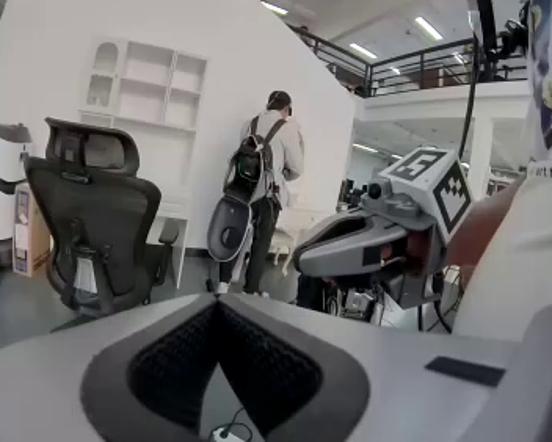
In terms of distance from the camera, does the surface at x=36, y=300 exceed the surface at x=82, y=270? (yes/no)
Yes
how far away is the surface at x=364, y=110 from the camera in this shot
519.7 centimeters
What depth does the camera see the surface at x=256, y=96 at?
206.2 centimeters
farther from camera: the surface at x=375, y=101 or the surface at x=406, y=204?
The surface at x=375, y=101
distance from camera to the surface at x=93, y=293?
78.8 centimeters
